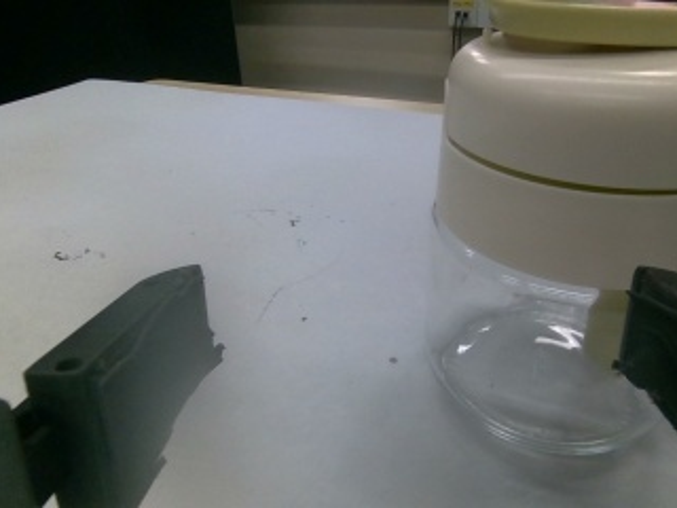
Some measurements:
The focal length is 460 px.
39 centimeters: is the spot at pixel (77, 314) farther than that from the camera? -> nope
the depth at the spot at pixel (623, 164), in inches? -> 3.5
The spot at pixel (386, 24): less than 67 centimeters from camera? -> nope
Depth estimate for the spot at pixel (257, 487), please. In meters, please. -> 0.144
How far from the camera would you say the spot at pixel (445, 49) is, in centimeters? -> 142.1
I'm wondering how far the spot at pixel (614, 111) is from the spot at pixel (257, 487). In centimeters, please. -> 14.0
